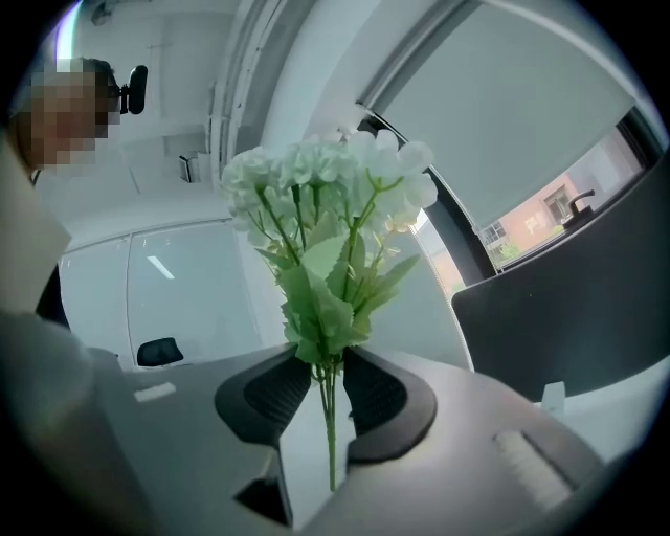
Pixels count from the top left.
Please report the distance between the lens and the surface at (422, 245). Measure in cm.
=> 43.4 cm
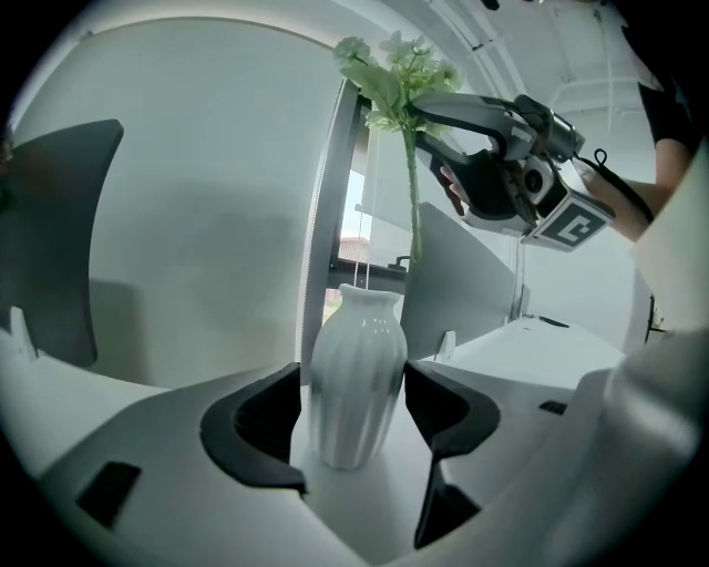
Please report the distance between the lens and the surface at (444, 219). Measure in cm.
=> 23.5 cm
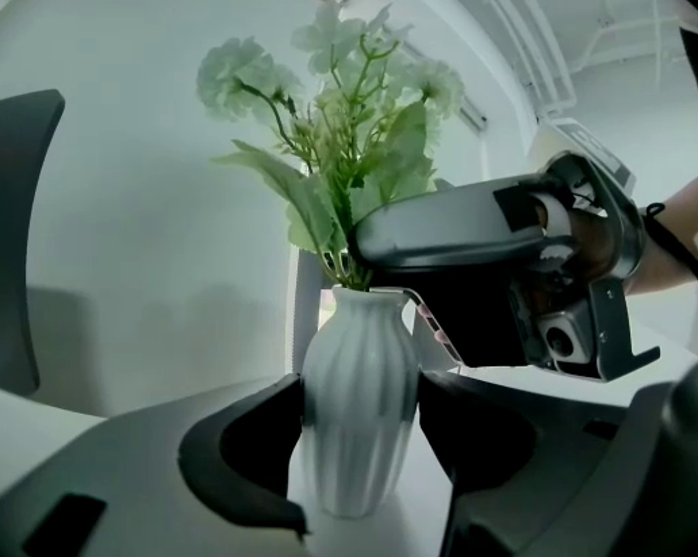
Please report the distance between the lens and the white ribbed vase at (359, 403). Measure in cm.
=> 7.3 cm
